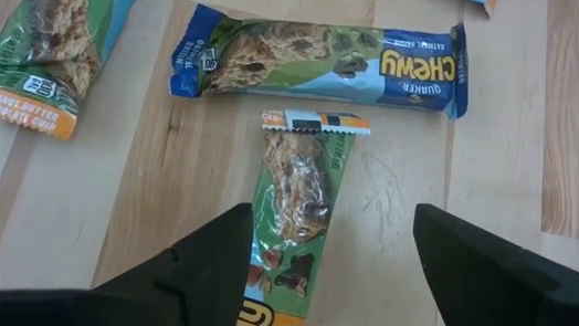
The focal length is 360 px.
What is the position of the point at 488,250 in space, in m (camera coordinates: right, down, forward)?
(0.041, 0.018, 0.072)

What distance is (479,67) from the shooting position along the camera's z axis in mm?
166

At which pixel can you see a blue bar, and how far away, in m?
(322, 60), 0.142 m

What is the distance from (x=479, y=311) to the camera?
0.238 ft

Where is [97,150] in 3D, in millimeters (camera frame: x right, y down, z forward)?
(-77, -5, 145)

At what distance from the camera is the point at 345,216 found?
14.8 centimetres

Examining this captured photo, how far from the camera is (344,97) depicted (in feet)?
0.493

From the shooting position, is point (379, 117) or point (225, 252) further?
point (379, 117)

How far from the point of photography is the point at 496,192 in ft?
0.508

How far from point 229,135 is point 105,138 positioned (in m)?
0.050

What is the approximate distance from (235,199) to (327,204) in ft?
0.125

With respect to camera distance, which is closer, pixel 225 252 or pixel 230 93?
pixel 225 252

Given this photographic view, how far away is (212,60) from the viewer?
14.2 centimetres

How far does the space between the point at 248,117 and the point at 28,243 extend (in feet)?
0.315

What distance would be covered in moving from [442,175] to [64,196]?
0.155 m

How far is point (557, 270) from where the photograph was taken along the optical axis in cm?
6.4

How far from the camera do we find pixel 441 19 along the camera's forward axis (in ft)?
0.556

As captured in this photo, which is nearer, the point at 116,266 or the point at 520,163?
the point at 116,266
